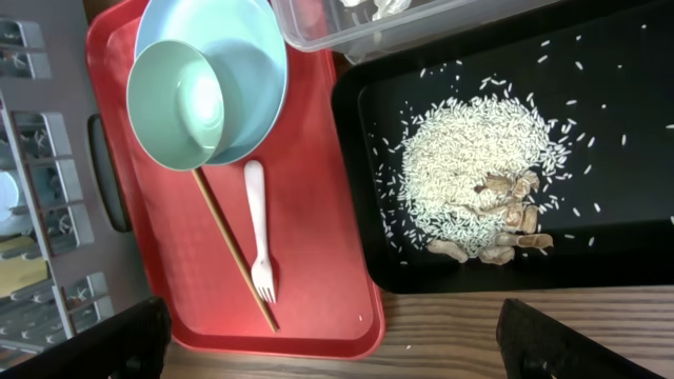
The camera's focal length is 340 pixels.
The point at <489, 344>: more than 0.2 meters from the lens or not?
yes

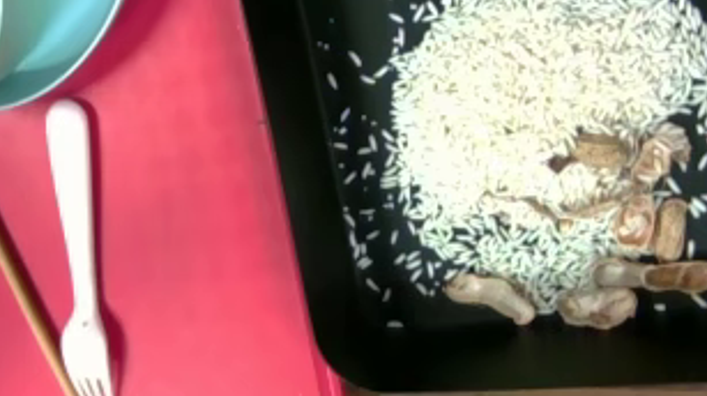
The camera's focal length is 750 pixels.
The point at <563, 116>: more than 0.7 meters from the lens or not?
no

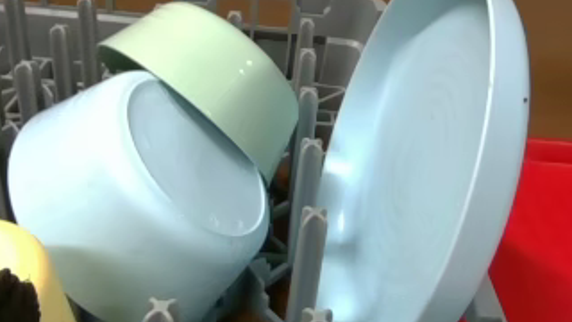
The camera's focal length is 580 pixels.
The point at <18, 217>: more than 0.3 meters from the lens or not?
no

